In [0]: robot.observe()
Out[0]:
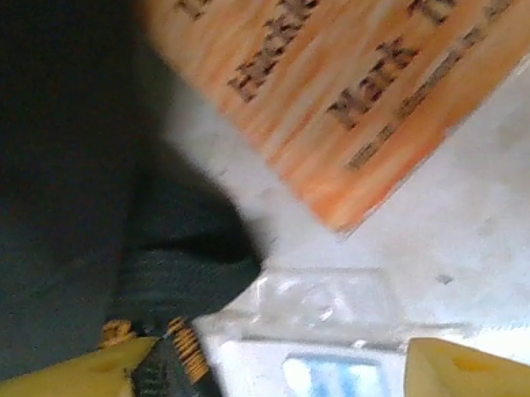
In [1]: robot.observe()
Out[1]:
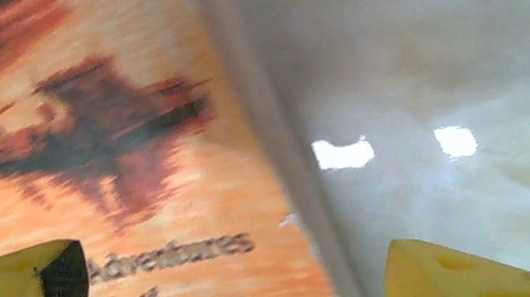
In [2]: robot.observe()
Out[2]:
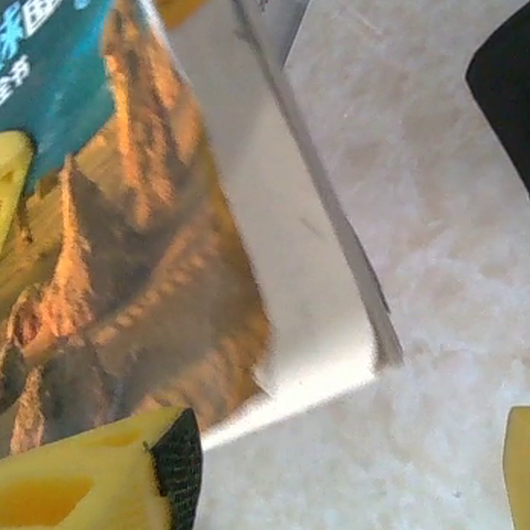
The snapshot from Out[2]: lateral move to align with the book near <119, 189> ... left 7.2 centimeters
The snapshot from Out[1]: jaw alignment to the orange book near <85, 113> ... left 3.7 centimeters, up 1.2 centimeters
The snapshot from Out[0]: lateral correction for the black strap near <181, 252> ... left
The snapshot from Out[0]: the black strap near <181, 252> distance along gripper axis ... 7.0 centimeters
